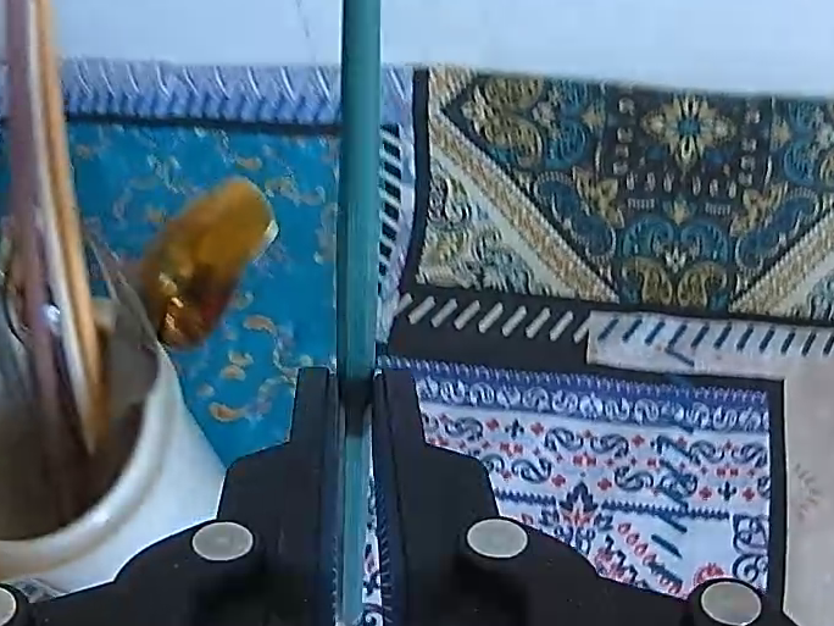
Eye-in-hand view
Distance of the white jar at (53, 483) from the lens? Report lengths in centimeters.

24.1

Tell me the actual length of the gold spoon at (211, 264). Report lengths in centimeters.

4.5

